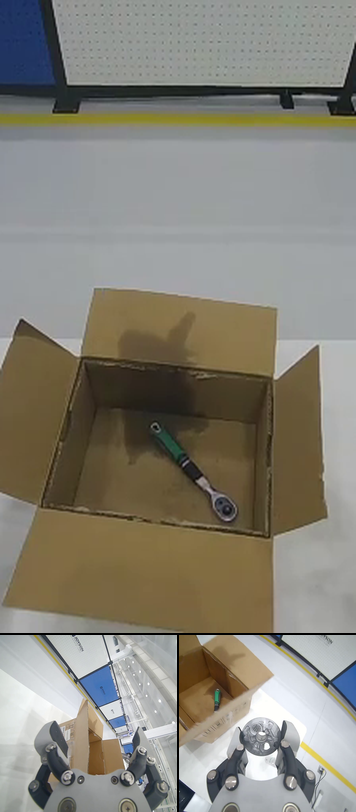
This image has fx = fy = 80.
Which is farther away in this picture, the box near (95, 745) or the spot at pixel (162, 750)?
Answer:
the spot at pixel (162, 750)
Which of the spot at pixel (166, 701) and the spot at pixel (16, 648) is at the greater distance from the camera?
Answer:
the spot at pixel (166, 701)
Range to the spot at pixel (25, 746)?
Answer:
31 centimeters
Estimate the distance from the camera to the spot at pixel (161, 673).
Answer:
438 centimeters
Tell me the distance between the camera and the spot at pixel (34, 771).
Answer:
31 centimeters
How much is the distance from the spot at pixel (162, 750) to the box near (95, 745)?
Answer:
741 centimeters
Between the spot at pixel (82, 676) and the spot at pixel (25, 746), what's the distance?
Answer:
245 centimeters
